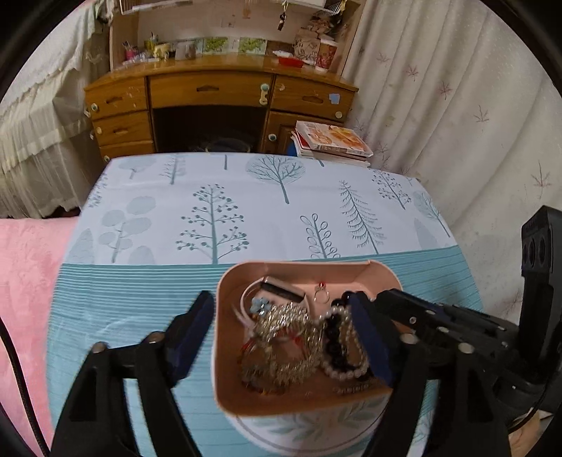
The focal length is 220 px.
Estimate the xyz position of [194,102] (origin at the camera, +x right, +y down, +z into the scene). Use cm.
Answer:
(-33.5, -53.3, 67.8)

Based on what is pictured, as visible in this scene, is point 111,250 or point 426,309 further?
point 111,250

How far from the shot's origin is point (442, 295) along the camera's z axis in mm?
252

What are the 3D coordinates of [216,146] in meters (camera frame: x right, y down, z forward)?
(-0.327, -0.476, 1.013)

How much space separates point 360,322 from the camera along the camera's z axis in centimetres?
9.5

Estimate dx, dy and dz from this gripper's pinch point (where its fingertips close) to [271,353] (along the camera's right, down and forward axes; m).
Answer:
(-0.006, 0.057, 0.024)

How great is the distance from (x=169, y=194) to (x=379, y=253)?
0.992 ft

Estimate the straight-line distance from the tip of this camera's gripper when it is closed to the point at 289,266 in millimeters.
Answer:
62

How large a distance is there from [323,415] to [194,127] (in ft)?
3.585

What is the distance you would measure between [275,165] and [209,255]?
192 millimetres

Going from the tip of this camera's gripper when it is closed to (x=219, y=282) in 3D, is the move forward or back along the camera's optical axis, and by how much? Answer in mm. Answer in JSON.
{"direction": "forward", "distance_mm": 35}

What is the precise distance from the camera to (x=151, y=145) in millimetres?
785

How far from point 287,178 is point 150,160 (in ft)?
0.778

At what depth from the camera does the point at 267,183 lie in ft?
1.028

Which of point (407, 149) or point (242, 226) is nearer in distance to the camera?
point (242, 226)

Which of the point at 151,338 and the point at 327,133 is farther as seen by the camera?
the point at 327,133

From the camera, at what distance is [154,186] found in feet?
0.892

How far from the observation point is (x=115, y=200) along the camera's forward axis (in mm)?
245

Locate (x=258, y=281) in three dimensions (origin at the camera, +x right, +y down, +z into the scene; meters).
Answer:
(-0.020, 0.040, 0.197)

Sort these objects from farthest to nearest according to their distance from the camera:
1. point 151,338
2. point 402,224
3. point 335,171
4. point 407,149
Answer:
point 407,149, point 335,171, point 402,224, point 151,338

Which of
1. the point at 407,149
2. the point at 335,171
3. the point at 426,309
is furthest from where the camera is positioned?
the point at 407,149

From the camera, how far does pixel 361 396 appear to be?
14.0 cm

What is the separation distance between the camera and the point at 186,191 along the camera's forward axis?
0.276m

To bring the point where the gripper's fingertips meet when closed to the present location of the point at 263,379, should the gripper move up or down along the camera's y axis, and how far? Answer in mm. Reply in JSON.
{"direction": "down", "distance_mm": 76}

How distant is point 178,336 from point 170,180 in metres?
0.273

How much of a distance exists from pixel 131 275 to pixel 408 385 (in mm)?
251

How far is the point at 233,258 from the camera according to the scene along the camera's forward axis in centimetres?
23.2
